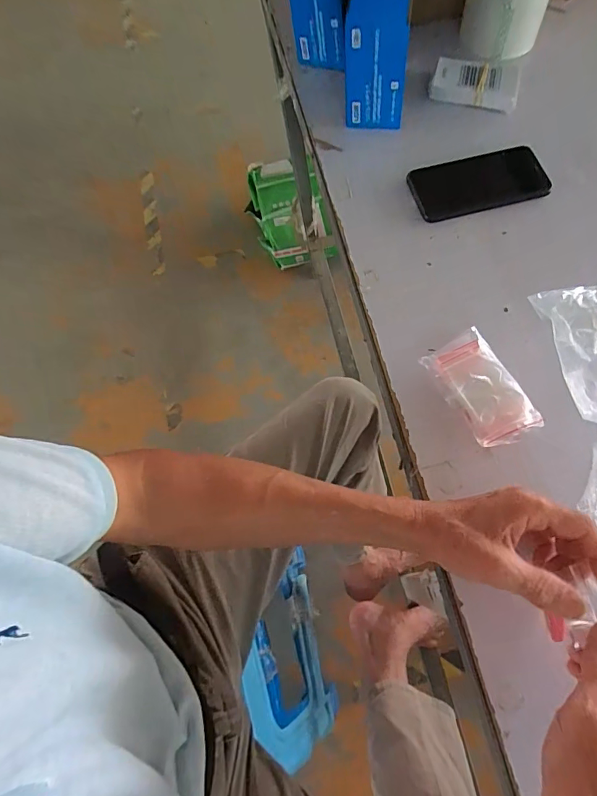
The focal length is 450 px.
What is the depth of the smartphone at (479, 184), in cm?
52.8
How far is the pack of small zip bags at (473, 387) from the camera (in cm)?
42.8
